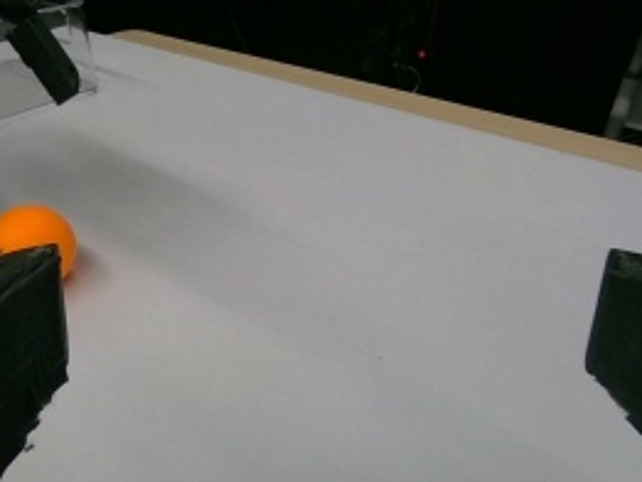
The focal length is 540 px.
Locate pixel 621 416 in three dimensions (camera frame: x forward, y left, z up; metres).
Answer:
(0.208, -0.109, -0.064)

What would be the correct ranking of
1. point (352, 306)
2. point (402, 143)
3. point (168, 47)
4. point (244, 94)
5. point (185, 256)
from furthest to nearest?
point (168, 47), point (244, 94), point (402, 143), point (185, 256), point (352, 306)

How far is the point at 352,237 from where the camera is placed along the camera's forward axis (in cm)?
29.4

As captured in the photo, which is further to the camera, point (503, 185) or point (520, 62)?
point (520, 62)

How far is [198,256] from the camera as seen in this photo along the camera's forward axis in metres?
0.272

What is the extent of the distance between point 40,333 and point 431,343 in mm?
184

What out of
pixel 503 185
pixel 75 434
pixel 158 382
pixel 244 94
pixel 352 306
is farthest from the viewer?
pixel 244 94

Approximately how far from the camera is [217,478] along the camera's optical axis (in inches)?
6.95

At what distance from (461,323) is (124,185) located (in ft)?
0.708

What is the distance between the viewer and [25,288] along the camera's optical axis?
2.72 inches

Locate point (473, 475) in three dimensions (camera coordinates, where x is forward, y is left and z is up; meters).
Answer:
(0.185, -0.050, -0.078)

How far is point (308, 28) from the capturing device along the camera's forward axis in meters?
1.350

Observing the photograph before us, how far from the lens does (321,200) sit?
32.3cm

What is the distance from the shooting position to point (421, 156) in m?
0.377

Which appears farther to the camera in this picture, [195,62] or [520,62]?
[520,62]

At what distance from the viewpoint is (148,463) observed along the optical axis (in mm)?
179

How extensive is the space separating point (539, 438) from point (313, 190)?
188 millimetres

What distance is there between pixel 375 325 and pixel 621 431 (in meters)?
0.096

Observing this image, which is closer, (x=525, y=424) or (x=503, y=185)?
(x=525, y=424)

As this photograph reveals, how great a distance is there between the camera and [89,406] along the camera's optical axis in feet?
0.640

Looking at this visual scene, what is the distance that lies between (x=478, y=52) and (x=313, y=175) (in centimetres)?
120.9

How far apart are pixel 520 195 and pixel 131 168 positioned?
24.9cm

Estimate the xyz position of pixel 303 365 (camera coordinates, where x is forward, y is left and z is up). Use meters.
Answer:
(0.218, 0.007, -0.050)
